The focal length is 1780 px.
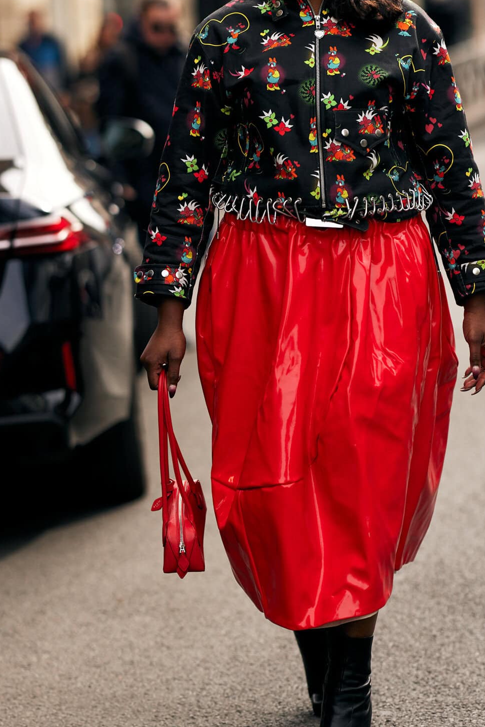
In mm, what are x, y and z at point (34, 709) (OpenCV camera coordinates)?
(-473, 789, 4091)

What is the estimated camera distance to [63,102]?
7.15 metres

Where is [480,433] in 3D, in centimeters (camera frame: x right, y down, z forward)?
(92, 27, 682)

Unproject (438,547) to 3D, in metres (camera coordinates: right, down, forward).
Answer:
(0.58, 0.55, 5.27)

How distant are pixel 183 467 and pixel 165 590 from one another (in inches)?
57.8

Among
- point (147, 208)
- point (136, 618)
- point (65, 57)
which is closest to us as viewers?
point (136, 618)

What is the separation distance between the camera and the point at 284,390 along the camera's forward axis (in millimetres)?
3466

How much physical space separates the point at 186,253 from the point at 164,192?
0.13 metres

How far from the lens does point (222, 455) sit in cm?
355

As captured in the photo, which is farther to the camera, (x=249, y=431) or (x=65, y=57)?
(x=65, y=57)

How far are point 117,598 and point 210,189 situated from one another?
1.68 metres

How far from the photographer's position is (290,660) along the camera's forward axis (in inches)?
170

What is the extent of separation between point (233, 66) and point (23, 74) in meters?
2.85

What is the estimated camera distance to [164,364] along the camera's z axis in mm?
3623

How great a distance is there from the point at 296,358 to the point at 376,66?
1.94ft

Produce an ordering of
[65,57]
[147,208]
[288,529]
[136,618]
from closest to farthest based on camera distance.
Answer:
1. [288,529]
2. [136,618]
3. [147,208]
4. [65,57]

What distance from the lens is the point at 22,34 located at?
1791 cm

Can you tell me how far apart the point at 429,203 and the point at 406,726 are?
3.68 ft

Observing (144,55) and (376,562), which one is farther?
(144,55)

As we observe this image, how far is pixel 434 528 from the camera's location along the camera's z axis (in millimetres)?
5488

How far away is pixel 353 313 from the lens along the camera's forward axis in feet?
11.4

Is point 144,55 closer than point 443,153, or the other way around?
point 443,153

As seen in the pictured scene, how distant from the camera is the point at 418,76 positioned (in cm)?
350
